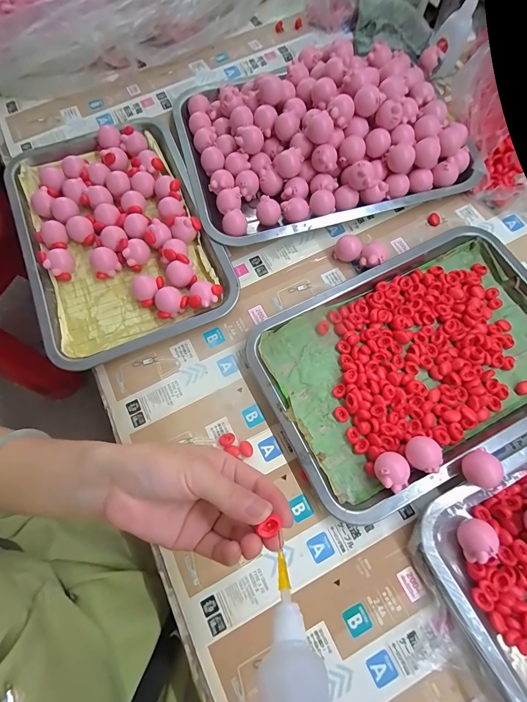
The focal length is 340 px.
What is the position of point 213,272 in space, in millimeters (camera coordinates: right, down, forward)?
(-57, -90, 382)

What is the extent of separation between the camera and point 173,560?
0.298m

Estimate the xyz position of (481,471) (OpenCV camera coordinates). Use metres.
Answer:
(0.180, 0.100, 0.280)

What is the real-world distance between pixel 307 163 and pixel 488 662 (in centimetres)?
49.5

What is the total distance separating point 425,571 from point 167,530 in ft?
0.723

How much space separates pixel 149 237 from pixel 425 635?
1.499 feet

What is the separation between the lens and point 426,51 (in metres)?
0.476

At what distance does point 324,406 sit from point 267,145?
330 millimetres

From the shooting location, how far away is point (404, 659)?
27.1 centimetres

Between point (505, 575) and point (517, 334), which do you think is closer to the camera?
point (505, 575)

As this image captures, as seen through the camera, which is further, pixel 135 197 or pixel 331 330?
pixel 135 197

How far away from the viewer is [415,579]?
0.290 m

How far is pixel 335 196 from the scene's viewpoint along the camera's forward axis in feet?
1.312

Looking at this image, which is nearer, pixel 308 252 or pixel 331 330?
pixel 331 330

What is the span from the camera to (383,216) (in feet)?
1.360

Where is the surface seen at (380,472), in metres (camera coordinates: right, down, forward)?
(0.101, 0.105, 0.290)

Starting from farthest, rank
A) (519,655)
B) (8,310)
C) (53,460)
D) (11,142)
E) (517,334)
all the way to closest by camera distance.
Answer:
(8,310) > (11,142) > (517,334) > (519,655) > (53,460)

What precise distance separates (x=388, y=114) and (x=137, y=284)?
339mm

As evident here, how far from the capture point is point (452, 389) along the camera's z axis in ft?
1.107

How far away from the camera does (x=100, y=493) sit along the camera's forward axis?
213 millimetres

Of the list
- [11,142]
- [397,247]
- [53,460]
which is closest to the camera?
[53,460]

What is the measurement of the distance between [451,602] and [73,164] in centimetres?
60.1

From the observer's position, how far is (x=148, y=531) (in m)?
0.213
